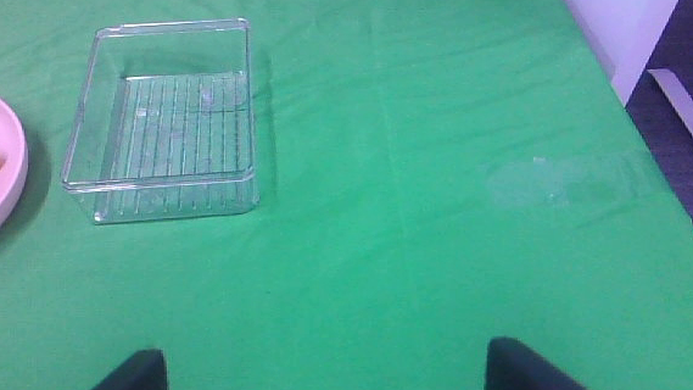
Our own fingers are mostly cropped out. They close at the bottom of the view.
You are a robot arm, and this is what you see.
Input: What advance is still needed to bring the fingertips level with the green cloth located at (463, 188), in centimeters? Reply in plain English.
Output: Looking down the gripper's axis, the fingertips are behind the green cloth located at (463, 188) by 35.0 cm.
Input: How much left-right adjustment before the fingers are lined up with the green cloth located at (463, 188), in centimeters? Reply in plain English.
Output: To line the gripper up with the green cloth located at (463, 188), it needs to move 12.0 cm right.
